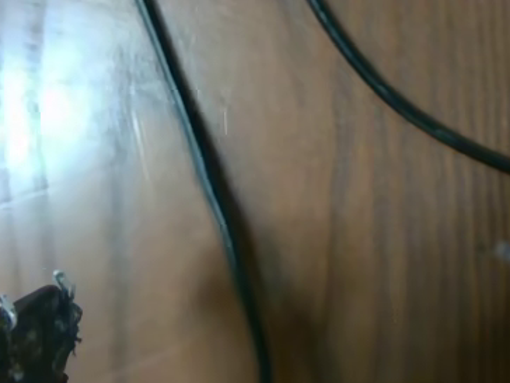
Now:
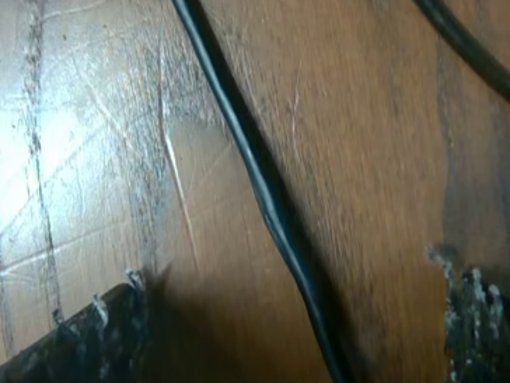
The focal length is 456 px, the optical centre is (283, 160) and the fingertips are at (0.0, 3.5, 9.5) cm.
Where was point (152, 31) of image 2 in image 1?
[124, 33]
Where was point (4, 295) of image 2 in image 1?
[11, 220]
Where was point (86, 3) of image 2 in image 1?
[76, 8]
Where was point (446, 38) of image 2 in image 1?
[341, 50]
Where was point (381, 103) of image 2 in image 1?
[291, 96]
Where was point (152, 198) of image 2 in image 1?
[120, 155]
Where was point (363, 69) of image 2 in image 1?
[278, 70]
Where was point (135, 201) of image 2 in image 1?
[108, 157]
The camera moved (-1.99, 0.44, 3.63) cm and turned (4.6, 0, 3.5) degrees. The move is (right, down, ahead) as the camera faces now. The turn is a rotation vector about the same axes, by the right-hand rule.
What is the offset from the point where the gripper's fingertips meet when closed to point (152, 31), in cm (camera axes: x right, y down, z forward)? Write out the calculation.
In image 1: (124, 33)
Lens distortion: small
With the camera's turn undone = (124, 33) rotated by (-4.6, 0, -3.5) degrees = (121, 81)
Shift in y = 81 - 31 = 50 px
Pixels from centre = 81 - 160 = -79 px
Depth = (focal length · move down - pixels from centre · move ahead) / shift = (456 · 0.44 - (-79) · 3.63) / 50 = (200.64 - (-286.77)) / 50 = 487.41 / 50 = 9.7 cm
Right of the camera = (x - centre x) · depth / focal length = (152 - 283) · 9.7 / 456 = -2.8 cm
Down from the camera = (y - centre y) · depth / focal length = (31 - 160) · 9.7 / 456 = -2.7 cm
Offset = (right, down, depth) - fingertips = (-2.8, -2.7, 9.7) - (0.0, 3.5, 9.5) = (-2.8, -6.2, 0.2) cm
Would closing now pinch that exact spot? no
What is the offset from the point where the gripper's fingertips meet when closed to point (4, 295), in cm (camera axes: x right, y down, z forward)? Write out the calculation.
In image 1: (11, 220)
Lens distortion: small
With the camera's turn undone = (11, 220) rotated by (-4.6, 0, -3.5) degrees = (12, 275)
Shift in y = 275 - 295 = -20 px
Pixels from centre = 275 - 160 = 115 px
Depth = (focal length · move down - pixels from centre · move ahead) / shift = (456 · 0.44 - 115 · 3.63) / (-20) = (200.64 - 417.45) / (-20) = -216.81 / (-20) = 10.8 cm
Right of the camera = (x - centre x) · depth / focal length = (4 - 283) · 10.8 / 456 = -6.6 cm
Down from the camera = (y - centre y) · depth / focal length = (295 - 160) · 10.8 / 456 = 3.2 cm
Offset = (right, down, depth) - fingertips = (-6.6, 3.2, 10.8) - (0.0, 3.5, 9.5) = (-6.6, -0.3, 1.3) cm
Would closing now pinch that exact spot? no
